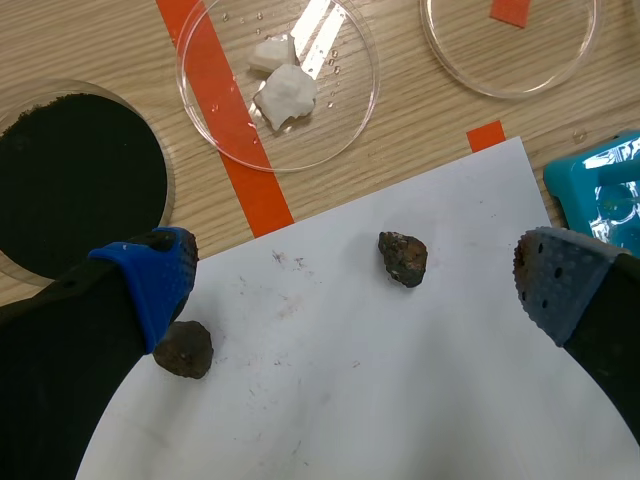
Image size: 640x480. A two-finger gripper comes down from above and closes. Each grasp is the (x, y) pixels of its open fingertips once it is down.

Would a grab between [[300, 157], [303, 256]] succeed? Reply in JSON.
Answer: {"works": false, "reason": "misses"}

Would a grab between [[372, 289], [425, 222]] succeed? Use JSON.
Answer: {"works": true}

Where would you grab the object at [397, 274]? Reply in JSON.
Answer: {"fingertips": [[391, 308], [400, 211]]}

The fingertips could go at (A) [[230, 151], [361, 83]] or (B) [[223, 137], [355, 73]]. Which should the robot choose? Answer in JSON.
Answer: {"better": "B", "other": "slips"}

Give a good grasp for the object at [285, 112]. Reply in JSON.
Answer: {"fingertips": [[230, 103], [330, 66]]}

